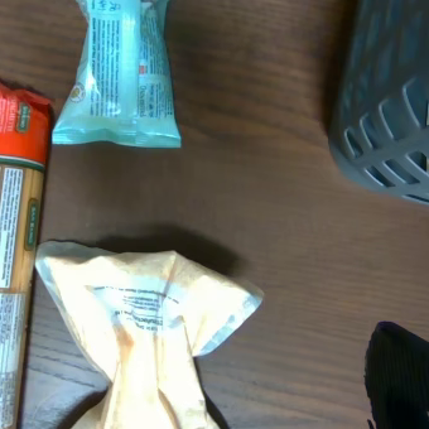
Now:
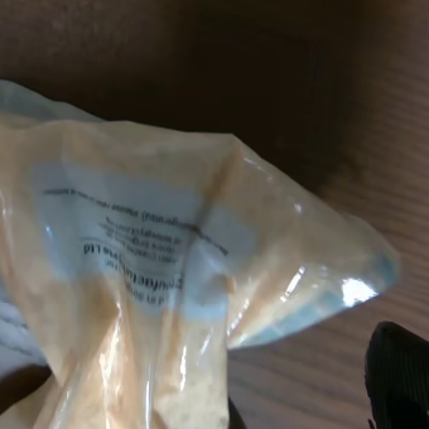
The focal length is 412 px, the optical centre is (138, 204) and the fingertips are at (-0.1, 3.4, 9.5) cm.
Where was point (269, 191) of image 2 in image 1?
[192, 272]
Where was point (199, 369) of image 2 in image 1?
[178, 364]
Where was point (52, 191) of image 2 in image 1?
[97, 288]
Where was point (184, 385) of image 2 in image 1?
[172, 374]
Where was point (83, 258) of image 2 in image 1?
[115, 317]
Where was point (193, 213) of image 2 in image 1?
[162, 287]
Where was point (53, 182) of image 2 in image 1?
[97, 284]
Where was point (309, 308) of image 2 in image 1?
[226, 326]
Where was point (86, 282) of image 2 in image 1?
[118, 329]
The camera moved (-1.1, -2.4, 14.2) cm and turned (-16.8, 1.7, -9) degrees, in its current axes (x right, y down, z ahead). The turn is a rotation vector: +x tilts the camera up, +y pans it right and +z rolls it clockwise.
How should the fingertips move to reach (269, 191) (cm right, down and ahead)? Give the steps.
Same point in image 1: (192, 272)
Lens distortion: small
Corrected for the turn = (192, 272) rotated by (16.8, -1.7, 9) degrees = (178, 157)
Disparity in x = 178 - 269 = -91 px
Pixels from centre = 178 - 138 = 40 px
Depth = (focal length * move right - pixels from centre * move ahead) / disparity = (412 * (-1.1) - 40 * 14.2) / (-91) = (-453.2 - 568) / (-91) = -1021.2 / (-91) = 11.2 cm
Right of the camera = (x - centre x) * depth / focal length = (269 - 138) * 11.2 / 412 = 3.6 cm
Down from the camera = (y - centre y) * depth / focal length = (191 - 204) * 11.2 / 412 = -0.4 cm
From the fingertips = (right, down, depth) - fingertips = (3.6, -0.4, 11.2) - (-0.1, 3.4, 9.5) = (3.7, -3.8, 1.7) cm
Is that point where the fingertips would close? no
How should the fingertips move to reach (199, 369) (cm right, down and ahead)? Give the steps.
Same point in image 1: (178, 364)
Lens distortion: small
Corrected for the turn = (178, 364) rotated by (16.8, -1.7, 9) degrees = (149, 239)
Disparity in y = 239 - 369 = -130 px
Pixels from centre = 239 - 204 = 35 px
Depth = (focal length * move down - pixels from centre * move ahead) / disparity = (412 * (-2.4) - 35 * 14.2) / (-130) = (-988.8 - 497) / (-130) = -1485.8 / (-130) = 11.4 cm
Right of the camera = (x - centre x) * depth / focal length = (199 - 138) * 11.4 / 412 = 1.7 cm
Down from the camera = (y - centre y) * depth / focal length = (369 - 204) * 11.4 / 412 = 4.6 cm
From the fingertips = (right, down, depth) - fingertips = (1.7, 4.6, 11.4) - (-0.1, 3.4, 9.5) = (1.8, 1.2, 1.9) cm
Is that point where the fingertips would close? no
